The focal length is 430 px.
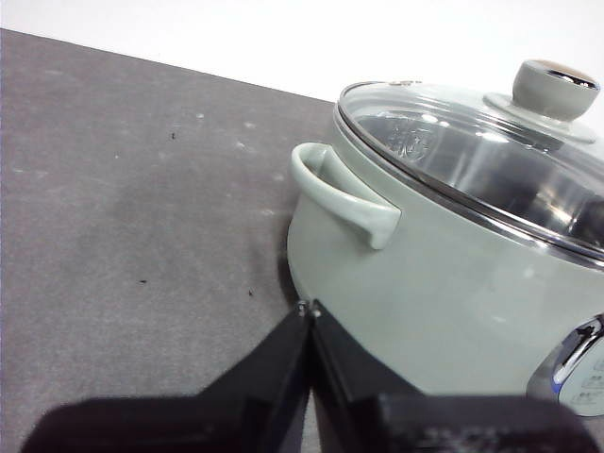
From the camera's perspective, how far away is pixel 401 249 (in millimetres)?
221

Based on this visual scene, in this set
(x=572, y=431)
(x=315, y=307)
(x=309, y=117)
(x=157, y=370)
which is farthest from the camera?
(x=309, y=117)

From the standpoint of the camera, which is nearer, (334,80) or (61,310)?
(61,310)

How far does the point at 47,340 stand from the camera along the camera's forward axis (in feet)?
0.787

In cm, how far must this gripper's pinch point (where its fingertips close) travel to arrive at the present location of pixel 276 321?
16.9

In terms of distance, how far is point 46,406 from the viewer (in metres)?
0.210

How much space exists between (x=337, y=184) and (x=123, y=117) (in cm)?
35.4

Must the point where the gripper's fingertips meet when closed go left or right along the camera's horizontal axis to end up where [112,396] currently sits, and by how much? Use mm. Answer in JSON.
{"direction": "left", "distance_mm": 102}

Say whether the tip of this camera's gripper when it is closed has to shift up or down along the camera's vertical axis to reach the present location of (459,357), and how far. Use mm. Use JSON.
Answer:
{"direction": "down", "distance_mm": 41}

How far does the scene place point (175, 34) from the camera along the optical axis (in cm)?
68.1

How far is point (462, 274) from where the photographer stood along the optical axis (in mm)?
208

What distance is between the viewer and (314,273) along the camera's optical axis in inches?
10.97

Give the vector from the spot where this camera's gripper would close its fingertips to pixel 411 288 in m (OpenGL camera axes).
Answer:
(0.054, -0.005, -0.091)

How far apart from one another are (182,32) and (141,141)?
1.020 feet

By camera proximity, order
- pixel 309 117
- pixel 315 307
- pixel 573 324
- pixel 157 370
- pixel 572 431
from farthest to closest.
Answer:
pixel 309 117
pixel 157 370
pixel 573 324
pixel 315 307
pixel 572 431

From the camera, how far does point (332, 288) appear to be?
0.864 feet

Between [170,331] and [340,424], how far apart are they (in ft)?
0.687

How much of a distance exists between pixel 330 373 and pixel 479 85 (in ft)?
2.850

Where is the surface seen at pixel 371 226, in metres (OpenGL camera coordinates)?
(0.032, 0.000, -0.220)

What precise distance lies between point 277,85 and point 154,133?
0.341m

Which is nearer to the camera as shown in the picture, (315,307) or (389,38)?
(315,307)

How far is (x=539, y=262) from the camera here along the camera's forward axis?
7.67 inches

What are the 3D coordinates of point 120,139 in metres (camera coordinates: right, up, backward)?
(-0.197, 0.092, -0.449)

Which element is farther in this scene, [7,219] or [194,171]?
[194,171]

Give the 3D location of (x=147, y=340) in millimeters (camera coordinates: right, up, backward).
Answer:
(-96, -68, -257)

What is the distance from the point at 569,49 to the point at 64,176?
888 mm

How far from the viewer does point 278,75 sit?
0.754m
